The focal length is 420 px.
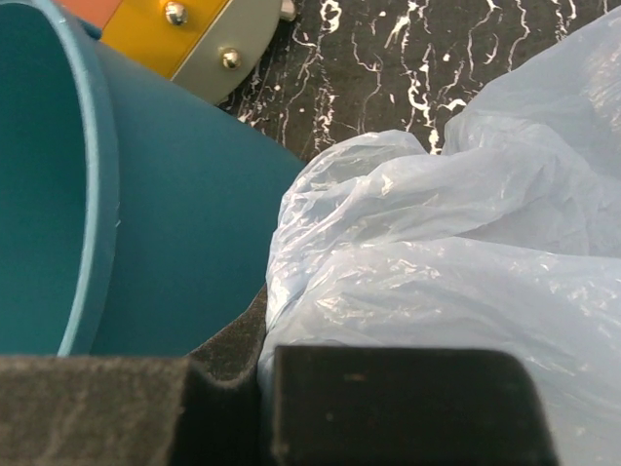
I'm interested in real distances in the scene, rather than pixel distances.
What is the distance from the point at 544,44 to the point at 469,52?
0.196 feet

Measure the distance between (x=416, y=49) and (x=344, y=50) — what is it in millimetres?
79

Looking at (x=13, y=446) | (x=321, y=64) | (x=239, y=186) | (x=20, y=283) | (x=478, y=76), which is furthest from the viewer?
(x=321, y=64)

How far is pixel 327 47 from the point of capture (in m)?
0.459

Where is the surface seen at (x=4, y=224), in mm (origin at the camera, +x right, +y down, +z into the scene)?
(-244, -7, 331)

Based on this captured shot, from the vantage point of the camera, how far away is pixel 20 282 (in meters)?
0.336

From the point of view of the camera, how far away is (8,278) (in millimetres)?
332

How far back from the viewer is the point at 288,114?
47.1 centimetres

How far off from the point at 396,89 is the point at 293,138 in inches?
4.70

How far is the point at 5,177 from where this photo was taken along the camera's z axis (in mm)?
324

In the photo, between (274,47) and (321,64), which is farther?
(274,47)

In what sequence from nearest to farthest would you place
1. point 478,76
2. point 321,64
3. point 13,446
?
point 13,446 → point 478,76 → point 321,64

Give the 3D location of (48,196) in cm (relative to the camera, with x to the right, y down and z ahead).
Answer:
(-21.6, -3.0, 34.4)

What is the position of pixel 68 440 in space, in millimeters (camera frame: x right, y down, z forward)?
(-17, 14, 29)

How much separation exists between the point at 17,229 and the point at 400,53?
1.236 feet

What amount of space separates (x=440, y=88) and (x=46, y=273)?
1.246 ft

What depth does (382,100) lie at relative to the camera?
1.364ft

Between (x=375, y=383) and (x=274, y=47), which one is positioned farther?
(x=274, y=47)

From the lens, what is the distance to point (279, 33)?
49.7 cm

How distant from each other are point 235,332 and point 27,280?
1.068 ft

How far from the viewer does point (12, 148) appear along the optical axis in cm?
31.7

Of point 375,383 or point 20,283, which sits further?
point 20,283

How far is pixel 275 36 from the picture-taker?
0.500 metres
